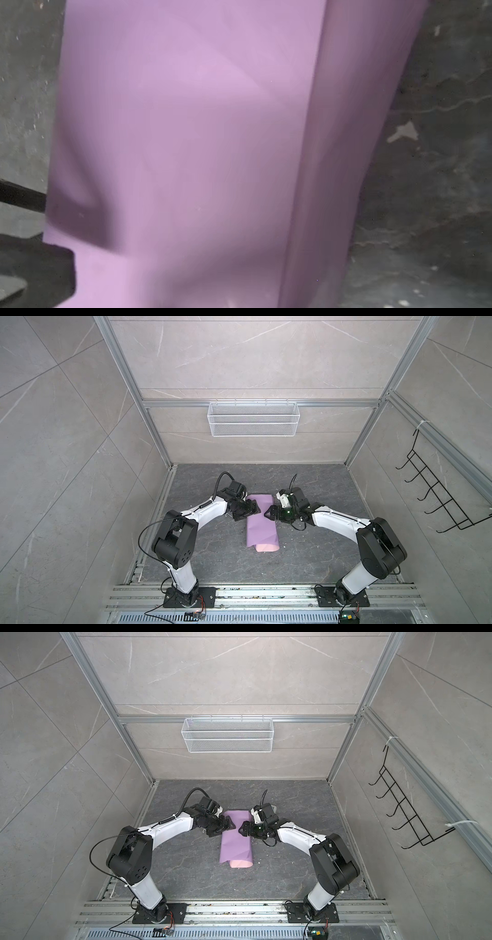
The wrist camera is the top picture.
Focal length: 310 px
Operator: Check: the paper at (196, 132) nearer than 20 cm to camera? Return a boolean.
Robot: true
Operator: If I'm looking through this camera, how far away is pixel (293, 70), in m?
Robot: About 0.080 m.
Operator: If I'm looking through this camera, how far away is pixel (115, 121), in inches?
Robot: I'd say 4.3 in.
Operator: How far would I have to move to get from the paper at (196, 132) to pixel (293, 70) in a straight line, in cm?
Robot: Approximately 3.2 cm.
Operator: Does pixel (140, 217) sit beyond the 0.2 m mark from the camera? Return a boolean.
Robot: false
